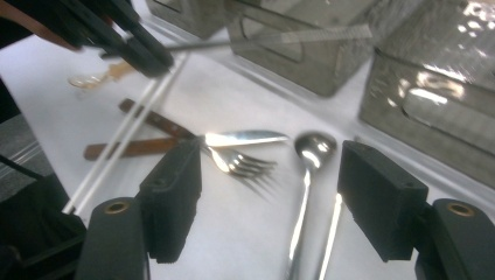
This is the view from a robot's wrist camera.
Prompt: From this photo, how wide is the fork at (241,166) in mm?
Response: around 22 mm

Prompt: How long is the fork at (241,166) please in mm?
Response: around 57 mm

Prompt: Along the viewing direction, how far away is the fork at (241,166) in mm?
Response: around 228 mm

